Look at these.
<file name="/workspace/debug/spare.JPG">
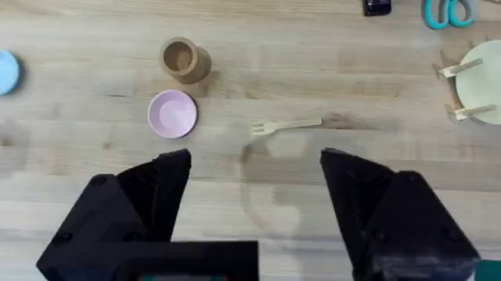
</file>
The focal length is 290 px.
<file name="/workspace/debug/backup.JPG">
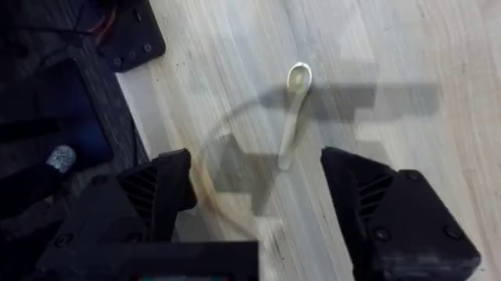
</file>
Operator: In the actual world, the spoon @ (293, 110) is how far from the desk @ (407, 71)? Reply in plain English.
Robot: The vector from the spoon @ (293, 110) to the desk @ (407, 71) has a length of 10.9 centimetres.
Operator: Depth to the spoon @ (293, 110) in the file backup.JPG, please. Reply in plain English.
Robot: The spoon @ (293, 110) in the file backup.JPG has a depth from the camera of 28.7 centimetres.
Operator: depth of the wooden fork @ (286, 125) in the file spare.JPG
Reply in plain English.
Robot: In camera coordinates, the wooden fork @ (286, 125) in the file spare.JPG has a depth of 46.2 centimetres.
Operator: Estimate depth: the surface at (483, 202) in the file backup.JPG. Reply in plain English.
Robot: The estimated depth of the surface at (483, 202) in the file backup.JPG from the camera is 26.9 centimetres.
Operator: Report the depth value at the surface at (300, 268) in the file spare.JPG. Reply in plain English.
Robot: The distance from the camera to the surface at (300, 268) in the file spare.JPG is 45.3 centimetres.
